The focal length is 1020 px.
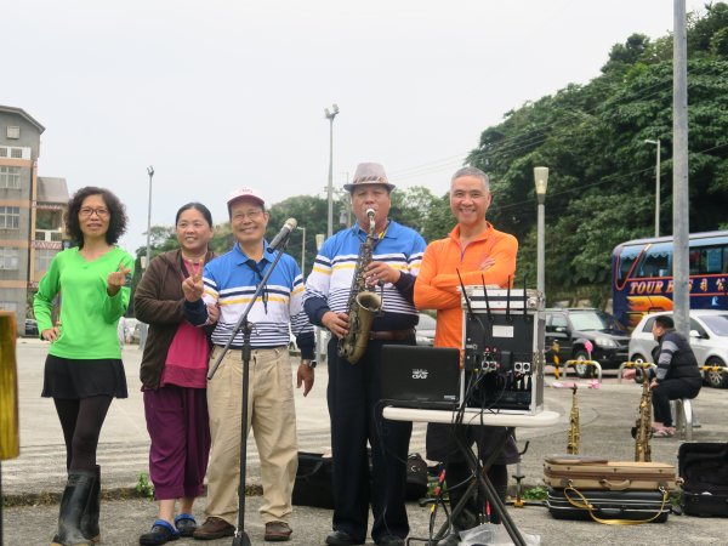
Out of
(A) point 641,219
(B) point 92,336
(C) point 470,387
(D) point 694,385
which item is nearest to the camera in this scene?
(C) point 470,387

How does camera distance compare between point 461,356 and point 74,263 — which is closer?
point 461,356

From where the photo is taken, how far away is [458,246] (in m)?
5.54

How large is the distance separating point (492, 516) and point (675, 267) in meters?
9.69

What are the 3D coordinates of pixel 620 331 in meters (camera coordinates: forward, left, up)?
(28.69, -7.20, -1.65)

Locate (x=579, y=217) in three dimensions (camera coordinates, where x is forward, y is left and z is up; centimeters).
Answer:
(4659, -982, 252)

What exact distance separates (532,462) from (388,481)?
13.1ft

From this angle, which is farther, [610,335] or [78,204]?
[610,335]

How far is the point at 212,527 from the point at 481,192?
249 cm

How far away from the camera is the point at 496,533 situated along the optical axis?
16.8ft

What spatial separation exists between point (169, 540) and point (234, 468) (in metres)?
0.56

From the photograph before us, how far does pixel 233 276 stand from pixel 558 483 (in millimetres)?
2670

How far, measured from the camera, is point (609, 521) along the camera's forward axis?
269 inches

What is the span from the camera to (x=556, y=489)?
6969mm

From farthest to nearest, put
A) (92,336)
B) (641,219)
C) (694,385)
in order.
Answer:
(641,219)
(694,385)
(92,336)

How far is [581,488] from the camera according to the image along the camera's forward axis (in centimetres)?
693

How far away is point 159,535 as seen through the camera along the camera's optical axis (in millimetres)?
5852

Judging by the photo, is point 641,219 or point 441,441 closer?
point 441,441

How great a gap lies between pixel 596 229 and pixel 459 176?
3810cm

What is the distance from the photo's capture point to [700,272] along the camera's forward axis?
29469mm

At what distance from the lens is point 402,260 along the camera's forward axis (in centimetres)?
593

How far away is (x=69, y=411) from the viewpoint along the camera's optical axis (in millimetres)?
5859

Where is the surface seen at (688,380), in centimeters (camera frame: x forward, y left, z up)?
(1205, -382, -127)
